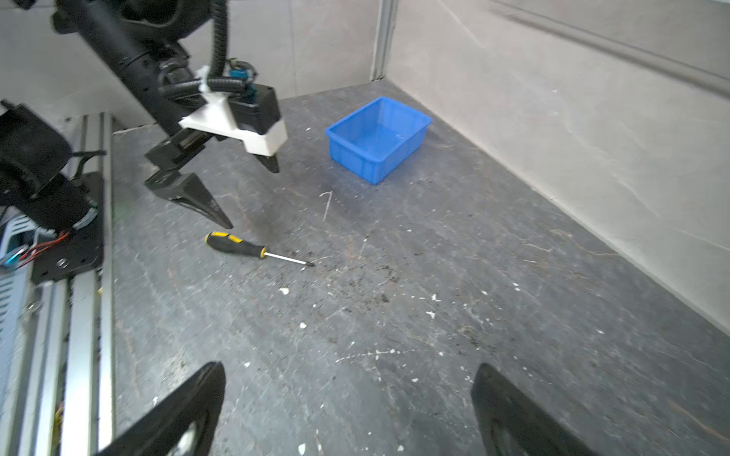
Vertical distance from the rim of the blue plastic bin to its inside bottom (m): 0.056
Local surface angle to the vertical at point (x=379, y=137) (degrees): 89
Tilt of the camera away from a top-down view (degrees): 40
